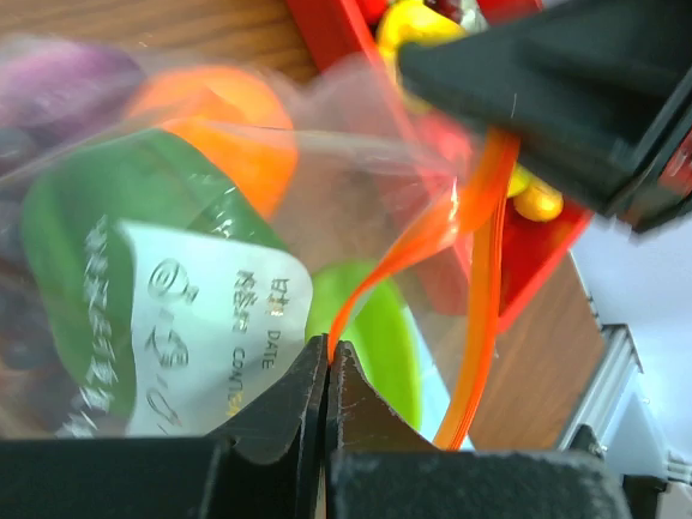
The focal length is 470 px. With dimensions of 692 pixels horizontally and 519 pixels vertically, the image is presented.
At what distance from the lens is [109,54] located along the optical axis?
1.004 ft

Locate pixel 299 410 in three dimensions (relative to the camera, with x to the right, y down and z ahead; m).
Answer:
(-0.009, 0.028, 0.087)

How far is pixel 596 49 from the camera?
13.5 centimetres

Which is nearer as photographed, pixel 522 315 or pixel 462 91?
pixel 462 91

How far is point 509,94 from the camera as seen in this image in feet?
0.464

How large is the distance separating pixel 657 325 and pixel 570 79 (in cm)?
71.0

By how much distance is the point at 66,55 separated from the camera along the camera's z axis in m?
0.289

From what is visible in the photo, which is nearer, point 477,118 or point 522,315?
point 477,118

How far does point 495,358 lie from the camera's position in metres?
0.528

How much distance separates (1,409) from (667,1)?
1.087 ft

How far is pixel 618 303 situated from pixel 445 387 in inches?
16.55

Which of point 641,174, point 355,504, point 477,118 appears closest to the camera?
point 355,504

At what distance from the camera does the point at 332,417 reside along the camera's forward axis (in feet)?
0.277

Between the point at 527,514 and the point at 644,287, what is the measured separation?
30.64 inches

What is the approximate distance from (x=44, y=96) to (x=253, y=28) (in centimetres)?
16.6

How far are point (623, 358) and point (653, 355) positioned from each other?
0.177ft

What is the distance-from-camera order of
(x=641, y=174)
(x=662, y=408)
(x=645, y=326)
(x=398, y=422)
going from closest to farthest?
(x=398, y=422)
(x=641, y=174)
(x=645, y=326)
(x=662, y=408)

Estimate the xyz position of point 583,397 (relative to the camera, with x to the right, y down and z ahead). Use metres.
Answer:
(0.337, 0.196, 0.645)

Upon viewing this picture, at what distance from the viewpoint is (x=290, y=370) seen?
11.2cm

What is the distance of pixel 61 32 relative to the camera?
29.2 cm

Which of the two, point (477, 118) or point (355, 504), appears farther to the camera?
point (477, 118)

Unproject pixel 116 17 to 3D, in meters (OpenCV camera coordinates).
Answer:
(-0.151, -0.160, 0.313)

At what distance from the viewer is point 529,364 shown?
56.9cm
